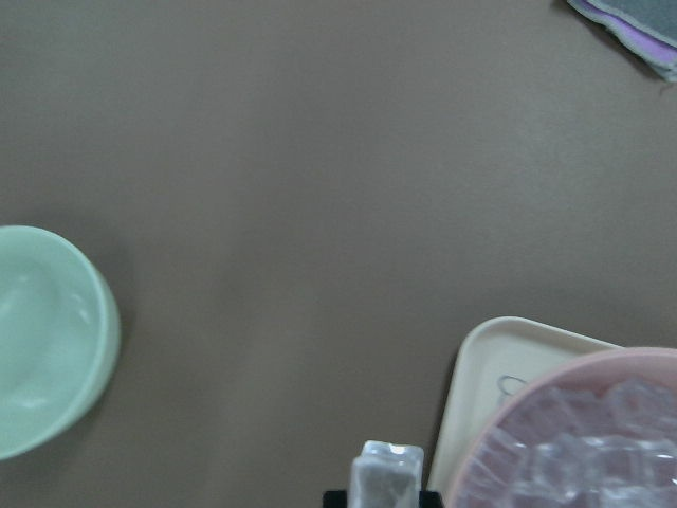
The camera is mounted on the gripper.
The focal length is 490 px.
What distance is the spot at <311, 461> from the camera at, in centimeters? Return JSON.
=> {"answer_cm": 30.5}
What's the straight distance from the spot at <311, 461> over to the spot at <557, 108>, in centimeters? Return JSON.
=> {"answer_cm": 30.1}
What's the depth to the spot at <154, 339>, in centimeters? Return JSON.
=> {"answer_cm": 33.2}
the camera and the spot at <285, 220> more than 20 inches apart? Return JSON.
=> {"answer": false}
